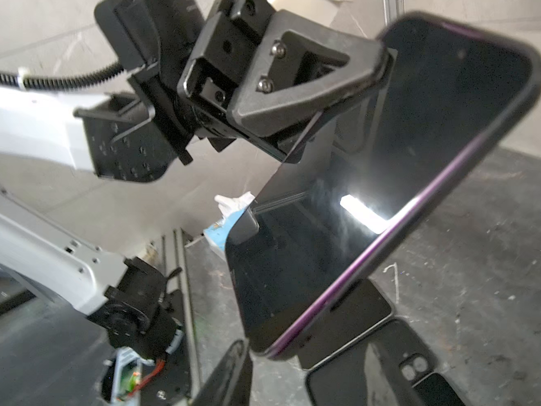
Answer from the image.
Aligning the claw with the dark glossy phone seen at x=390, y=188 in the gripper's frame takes 2.8 centimeters to the right and 4.7 centimeters up.
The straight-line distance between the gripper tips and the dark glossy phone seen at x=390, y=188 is 6.0 centimeters.
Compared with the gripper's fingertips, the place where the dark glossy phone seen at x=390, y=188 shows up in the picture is higher.
